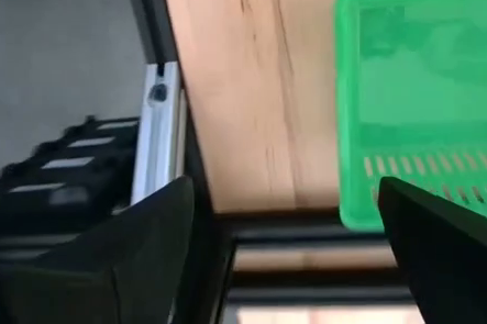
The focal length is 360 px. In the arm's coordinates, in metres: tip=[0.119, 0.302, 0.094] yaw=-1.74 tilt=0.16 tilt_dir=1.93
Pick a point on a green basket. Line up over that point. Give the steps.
Green basket: at (474, 47)
Going straight down, the gripper lands at: (301, 84)
Gap right in the picture ≈ 0.089 m
Gap up in the picture ≈ 0.024 m
Picture right, in the arm's axes = (cos(yaw), sin(yaw)) = (cos(-1.74), sin(-1.74)) = (-0.168, -0.986)
Picture up, in the arm's axes = (-sin(yaw), cos(yaw)) = (0.986, -0.168)
Move = gap right × picture right + gap up × picture up = 0.089 × (-0.168, -0.986) + 0.024 × (0.986, -0.168) = (0.009, -0.092) m
New position = tip + move = (0.119, 0.302) + (0.009, -0.092) = (0.128, 0.210) m
Distance to move = √(0.009² + (-0.092)²) = 0.092 m
Already lined up (within 0.02 m)? 0.092 ≥ 0.02, so no
